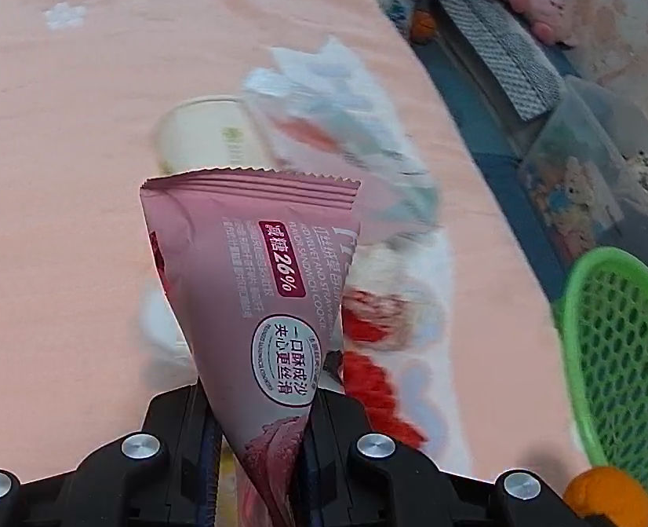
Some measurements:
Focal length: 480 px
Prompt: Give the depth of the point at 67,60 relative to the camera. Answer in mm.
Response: 305 mm

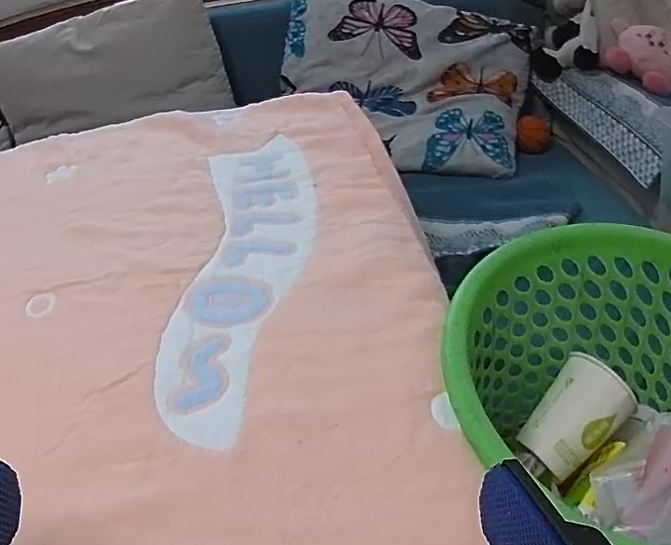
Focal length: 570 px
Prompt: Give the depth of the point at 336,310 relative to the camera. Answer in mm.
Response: 354 mm

